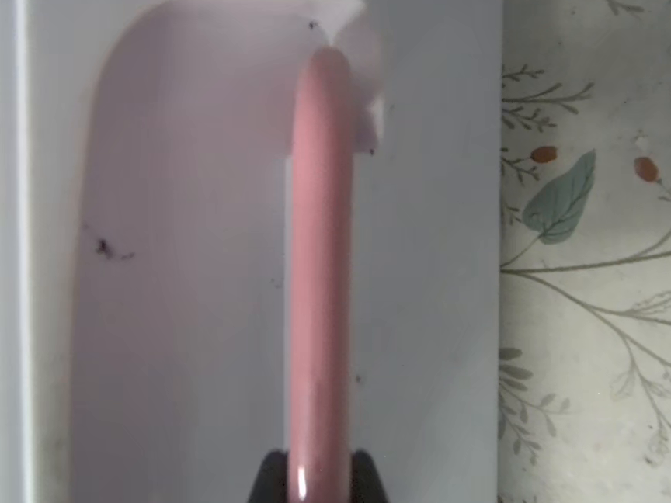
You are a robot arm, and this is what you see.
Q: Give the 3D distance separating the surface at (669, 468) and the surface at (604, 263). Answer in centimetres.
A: 6.3
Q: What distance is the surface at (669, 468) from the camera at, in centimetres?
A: 17.8
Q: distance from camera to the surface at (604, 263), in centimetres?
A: 17.8
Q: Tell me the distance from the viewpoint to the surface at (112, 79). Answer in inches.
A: 2.9
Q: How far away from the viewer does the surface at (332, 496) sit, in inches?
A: 3.0
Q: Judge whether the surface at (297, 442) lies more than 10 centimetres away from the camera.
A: No.
